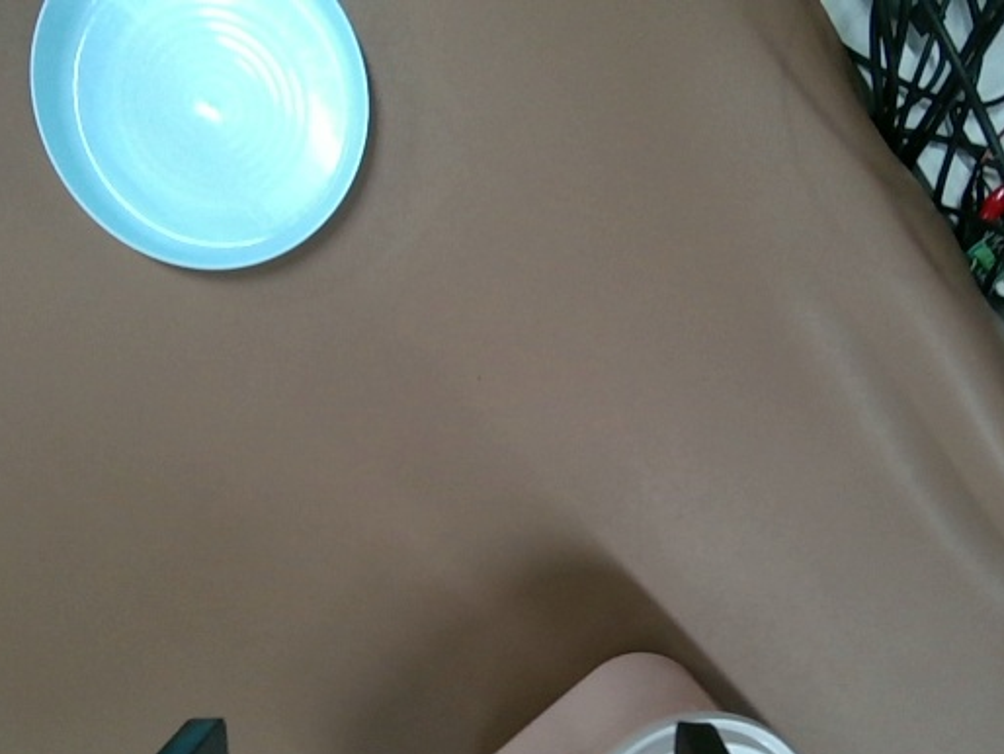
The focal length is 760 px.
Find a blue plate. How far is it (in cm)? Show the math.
Pixel: (198, 125)
Edge pixels: (40, 135), (368, 135)
Size in the image = 368 - 40 = 328 px
True size: about 18.4 cm
Depth = focal length * true size / size in the image = 760 * 18.4 / 328 = 42.6 cm
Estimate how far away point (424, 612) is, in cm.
52.2
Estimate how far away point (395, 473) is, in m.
0.498
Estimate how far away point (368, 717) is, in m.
0.537
